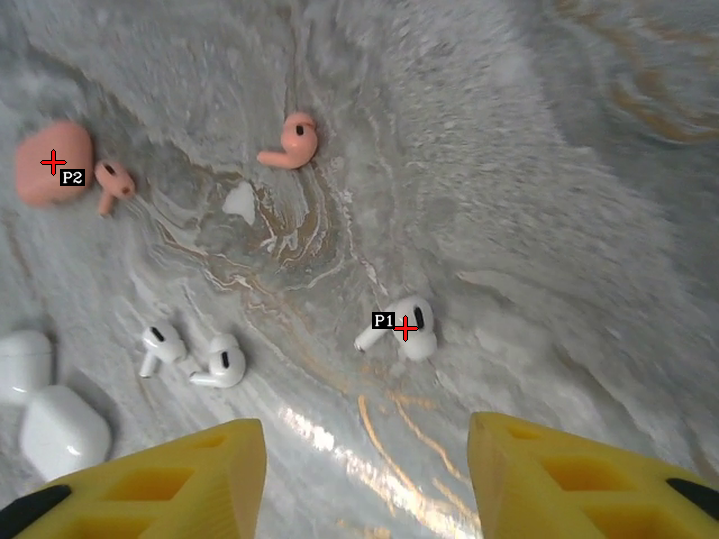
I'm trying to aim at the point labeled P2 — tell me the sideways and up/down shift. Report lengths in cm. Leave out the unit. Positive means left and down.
[+18.0, -1.8]

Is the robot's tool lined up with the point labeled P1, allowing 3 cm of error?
yes

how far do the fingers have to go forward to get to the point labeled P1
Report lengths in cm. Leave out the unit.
5.6

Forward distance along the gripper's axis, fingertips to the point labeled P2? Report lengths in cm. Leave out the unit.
18.4

